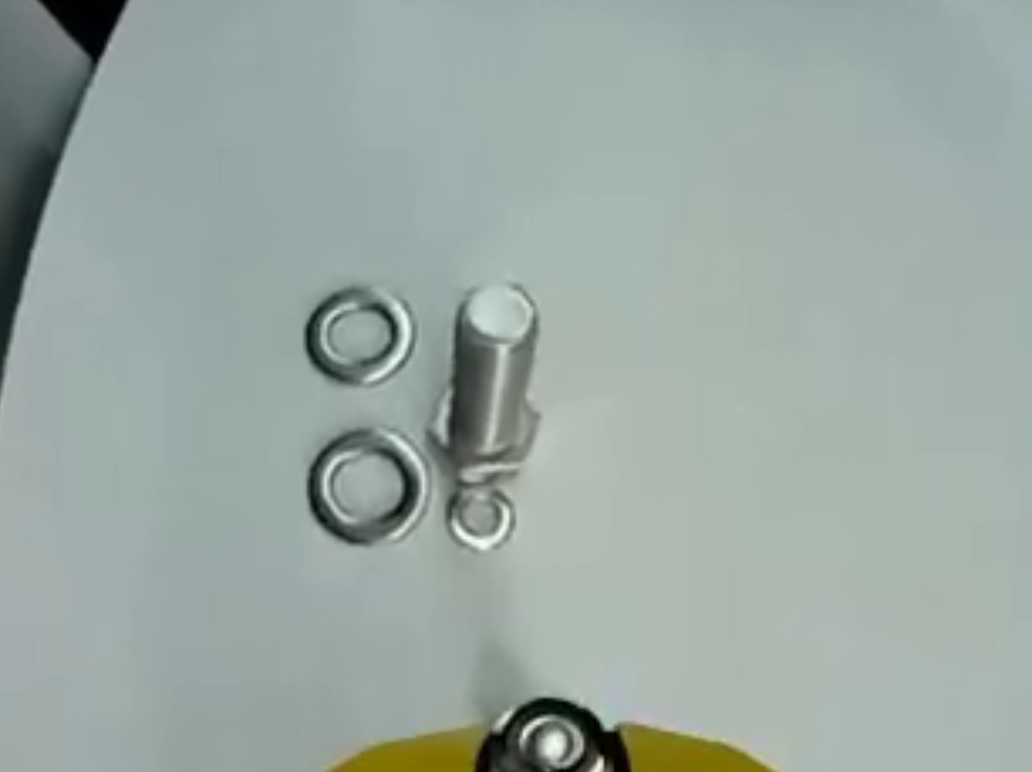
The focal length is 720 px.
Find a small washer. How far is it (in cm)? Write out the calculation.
Location: (359, 372)
Edges: (308, 337), (413, 337)
Apparent size = 413 - 308 = 105 px
Actual size ≈ 3.5 cm
Distance = focal length × actual size / apparent size = 720 × 3.5 / 105 = 24.0 cm
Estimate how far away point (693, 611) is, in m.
0.201
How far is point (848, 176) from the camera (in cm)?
29.9
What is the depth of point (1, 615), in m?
0.176
